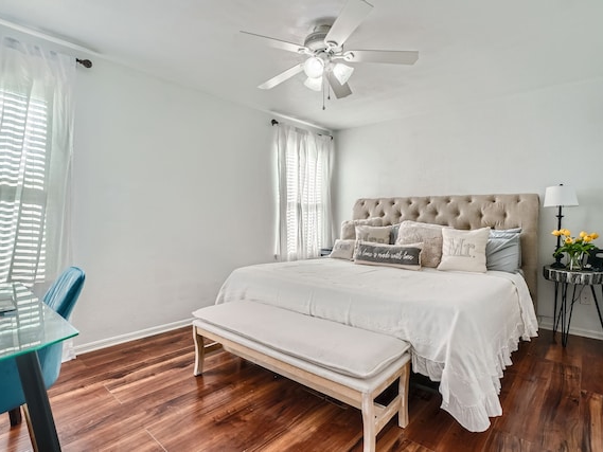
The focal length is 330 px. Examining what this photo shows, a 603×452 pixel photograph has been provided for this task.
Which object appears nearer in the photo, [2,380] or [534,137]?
[2,380]

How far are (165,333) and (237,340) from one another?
1.49 m

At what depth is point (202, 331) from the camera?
7.69ft

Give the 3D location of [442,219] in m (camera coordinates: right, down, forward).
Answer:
(1.63, -0.07, 3.74)

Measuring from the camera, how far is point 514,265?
9.62 ft

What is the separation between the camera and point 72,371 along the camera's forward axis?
8.18 feet

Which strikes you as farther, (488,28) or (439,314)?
(488,28)

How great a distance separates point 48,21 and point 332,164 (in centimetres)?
354

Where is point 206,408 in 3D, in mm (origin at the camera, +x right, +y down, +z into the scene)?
(-562, 1081, 1985)

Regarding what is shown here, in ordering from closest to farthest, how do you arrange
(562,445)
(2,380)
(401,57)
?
(2,380) < (562,445) < (401,57)

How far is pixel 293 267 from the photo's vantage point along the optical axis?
3.01 meters

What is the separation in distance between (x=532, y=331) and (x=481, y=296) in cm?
105

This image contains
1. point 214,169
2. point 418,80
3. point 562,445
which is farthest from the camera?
point 214,169

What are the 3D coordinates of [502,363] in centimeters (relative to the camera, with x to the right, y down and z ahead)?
(130, 89, 207)

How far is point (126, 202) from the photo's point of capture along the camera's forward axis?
304cm

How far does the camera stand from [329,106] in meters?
3.94

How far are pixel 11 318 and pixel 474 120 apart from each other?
4.20m

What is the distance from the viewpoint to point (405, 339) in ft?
6.04

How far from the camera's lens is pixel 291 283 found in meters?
2.46

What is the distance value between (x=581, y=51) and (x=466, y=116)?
4.27 ft

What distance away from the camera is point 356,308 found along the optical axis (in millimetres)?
2068

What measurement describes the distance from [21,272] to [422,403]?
2860 millimetres

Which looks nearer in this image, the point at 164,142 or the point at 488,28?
the point at 488,28
